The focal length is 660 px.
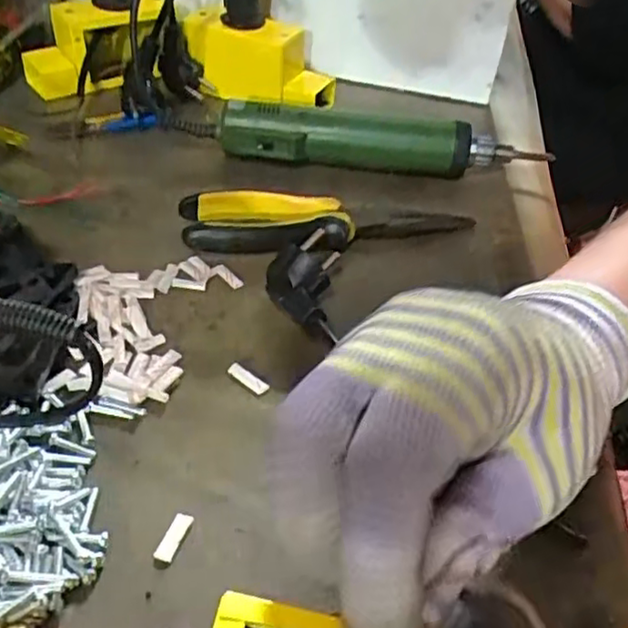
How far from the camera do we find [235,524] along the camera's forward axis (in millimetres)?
274

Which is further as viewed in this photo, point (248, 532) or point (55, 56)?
point (55, 56)

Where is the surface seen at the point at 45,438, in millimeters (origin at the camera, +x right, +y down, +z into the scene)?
(-120, 55, 295)

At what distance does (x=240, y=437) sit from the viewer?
306 millimetres

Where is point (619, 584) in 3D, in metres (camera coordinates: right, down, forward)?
(0.117, 0.104, 0.254)

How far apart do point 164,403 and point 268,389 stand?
0.051 m

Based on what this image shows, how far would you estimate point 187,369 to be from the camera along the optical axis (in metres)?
0.336

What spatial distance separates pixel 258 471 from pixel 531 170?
0.348 meters

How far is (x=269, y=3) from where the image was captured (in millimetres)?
650

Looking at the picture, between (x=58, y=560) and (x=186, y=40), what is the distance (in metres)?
0.407

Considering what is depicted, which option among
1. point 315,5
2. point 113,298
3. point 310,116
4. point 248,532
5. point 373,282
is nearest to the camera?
point 248,532

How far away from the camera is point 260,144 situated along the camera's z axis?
482 millimetres

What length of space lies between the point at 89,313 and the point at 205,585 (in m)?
0.160

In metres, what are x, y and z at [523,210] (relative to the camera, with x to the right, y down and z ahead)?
(0.153, -0.076, 0.483)

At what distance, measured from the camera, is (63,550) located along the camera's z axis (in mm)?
255

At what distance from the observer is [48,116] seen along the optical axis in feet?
1.691

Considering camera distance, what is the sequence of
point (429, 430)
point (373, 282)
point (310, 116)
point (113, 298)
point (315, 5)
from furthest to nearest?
point (315, 5) → point (310, 116) → point (373, 282) → point (113, 298) → point (429, 430)

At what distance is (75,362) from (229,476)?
10.3cm

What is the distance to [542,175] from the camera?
20.38 inches

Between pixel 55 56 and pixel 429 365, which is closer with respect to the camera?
pixel 429 365

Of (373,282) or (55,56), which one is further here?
(55,56)

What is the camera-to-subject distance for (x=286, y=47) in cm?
54.3

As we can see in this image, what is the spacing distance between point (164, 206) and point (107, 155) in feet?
0.232
